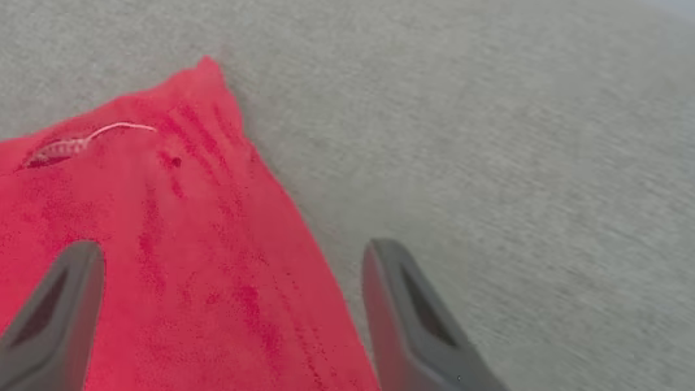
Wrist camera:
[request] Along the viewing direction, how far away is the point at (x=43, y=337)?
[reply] 3.1 in, roughly.
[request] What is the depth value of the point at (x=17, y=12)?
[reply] Roughly 9.5 in.
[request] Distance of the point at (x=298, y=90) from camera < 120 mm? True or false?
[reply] False.
